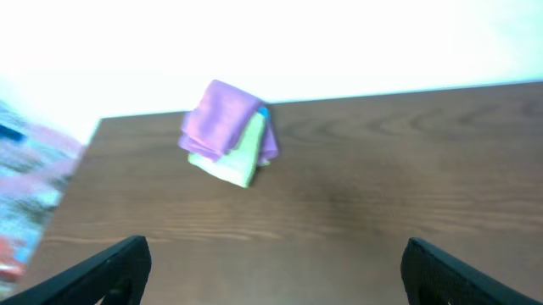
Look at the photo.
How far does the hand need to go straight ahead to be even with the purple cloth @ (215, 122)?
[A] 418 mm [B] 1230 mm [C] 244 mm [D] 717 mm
A
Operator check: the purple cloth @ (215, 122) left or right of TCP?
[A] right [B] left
B
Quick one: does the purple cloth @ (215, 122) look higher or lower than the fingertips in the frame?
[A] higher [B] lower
A
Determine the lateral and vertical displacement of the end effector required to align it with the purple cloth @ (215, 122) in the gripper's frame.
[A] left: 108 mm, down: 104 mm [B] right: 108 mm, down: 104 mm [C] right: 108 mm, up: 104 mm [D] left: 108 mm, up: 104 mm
A
